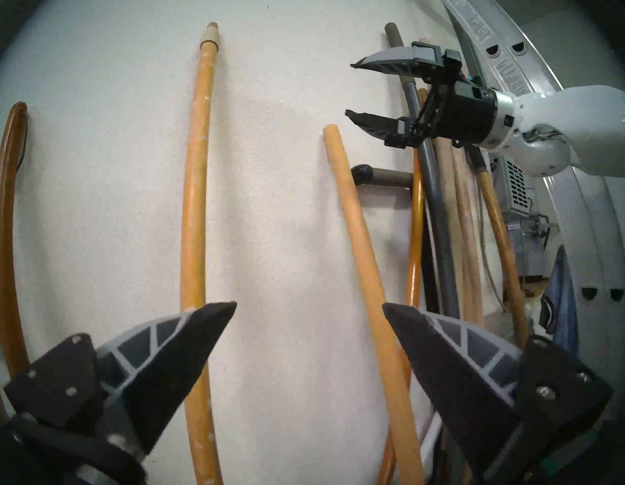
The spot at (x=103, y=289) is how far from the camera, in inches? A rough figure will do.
10in
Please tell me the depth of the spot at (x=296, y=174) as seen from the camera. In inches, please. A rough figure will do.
17in
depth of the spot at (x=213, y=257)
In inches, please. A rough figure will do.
13in
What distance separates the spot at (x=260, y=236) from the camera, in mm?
379mm
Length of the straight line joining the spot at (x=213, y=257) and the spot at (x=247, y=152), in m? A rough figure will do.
0.17m
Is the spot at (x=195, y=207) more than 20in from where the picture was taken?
Nope
